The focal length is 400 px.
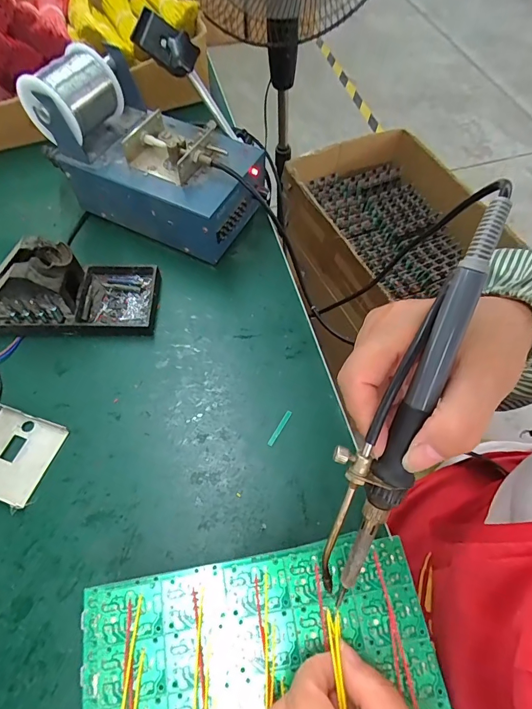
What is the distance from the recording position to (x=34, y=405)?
1.164ft

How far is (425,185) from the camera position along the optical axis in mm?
965

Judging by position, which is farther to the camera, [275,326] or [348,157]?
[348,157]

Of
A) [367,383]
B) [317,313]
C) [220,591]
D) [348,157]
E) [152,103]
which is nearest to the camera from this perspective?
[367,383]

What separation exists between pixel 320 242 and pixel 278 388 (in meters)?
0.494

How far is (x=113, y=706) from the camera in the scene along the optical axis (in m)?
0.199

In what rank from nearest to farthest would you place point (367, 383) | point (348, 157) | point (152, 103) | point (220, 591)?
point (367, 383), point (220, 591), point (152, 103), point (348, 157)

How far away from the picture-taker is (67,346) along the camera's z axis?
383mm

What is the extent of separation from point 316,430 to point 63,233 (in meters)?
0.369

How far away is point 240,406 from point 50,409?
16.8 centimetres

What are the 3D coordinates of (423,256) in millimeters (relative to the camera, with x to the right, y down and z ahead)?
(304, -190, 782)

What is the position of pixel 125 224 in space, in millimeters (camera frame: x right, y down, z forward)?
(-159, -147, 455)

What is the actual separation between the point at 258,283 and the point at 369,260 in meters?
0.400

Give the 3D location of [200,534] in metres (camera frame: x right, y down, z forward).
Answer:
(-0.050, 0.137, 0.303)

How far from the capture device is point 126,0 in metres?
0.645

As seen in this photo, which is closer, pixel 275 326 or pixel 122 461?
pixel 122 461

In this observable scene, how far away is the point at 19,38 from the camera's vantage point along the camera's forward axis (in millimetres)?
516

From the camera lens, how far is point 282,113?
3.530 feet

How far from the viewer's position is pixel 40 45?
20.59 inches

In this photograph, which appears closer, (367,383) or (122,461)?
(367,383)

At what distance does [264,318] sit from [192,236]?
112mm

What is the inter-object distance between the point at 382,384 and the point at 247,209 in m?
0.313

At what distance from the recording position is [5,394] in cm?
35.8
